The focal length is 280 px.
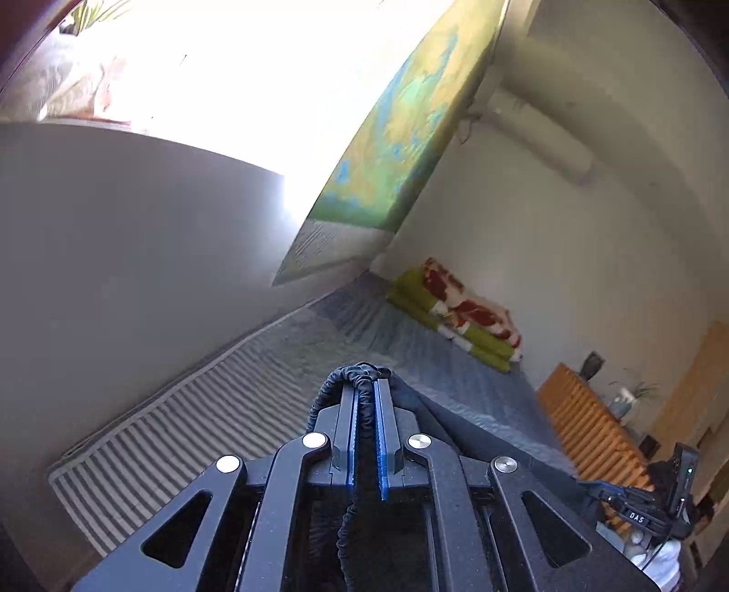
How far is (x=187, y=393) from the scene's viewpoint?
44.8 centimetres

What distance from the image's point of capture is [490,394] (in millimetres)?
1184

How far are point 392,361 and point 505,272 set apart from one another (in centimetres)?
130.7

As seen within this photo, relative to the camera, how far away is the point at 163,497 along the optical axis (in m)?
0.26

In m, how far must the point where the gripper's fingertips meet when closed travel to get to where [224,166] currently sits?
0.37

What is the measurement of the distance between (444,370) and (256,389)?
84.3 centimetres

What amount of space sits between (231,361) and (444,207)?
171.6 cm

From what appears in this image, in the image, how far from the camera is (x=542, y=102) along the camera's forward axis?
1289 millimetres

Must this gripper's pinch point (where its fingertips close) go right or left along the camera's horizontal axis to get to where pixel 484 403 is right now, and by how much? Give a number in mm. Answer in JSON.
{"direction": "right", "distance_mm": 500}

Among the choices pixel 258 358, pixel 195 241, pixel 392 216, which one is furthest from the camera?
pixel 392 216

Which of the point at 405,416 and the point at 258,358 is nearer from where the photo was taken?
the point at 405,416

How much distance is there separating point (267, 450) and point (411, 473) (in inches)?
18.83

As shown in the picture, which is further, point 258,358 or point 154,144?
point 258,358

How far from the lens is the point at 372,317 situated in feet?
4.30

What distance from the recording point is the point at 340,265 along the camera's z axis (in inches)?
40.54

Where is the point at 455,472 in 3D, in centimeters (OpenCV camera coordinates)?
(2.3, 4.3, 6.2)

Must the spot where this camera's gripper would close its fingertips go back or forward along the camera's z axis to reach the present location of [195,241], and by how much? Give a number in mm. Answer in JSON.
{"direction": "forward", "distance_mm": 231}

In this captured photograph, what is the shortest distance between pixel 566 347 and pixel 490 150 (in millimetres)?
1597

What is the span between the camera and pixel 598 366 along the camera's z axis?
121.2 cm

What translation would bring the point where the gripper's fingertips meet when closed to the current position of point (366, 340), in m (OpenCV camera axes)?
(-0.002, 0.085, 0.932)

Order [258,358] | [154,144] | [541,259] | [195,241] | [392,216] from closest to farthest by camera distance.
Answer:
[154,144]
[195,241]
[258,358]
[392,216]
[541,259]

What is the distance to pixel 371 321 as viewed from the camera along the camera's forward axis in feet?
4.09

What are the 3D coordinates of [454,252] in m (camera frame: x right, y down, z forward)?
(0.615, -0.400, 1.886)

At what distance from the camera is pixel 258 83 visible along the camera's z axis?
27.2 centimetres

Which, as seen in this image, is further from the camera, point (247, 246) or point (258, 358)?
point (258, 358)

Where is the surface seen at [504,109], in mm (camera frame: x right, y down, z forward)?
(976, -1410, 1436)

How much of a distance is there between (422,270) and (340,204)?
1.03 meters
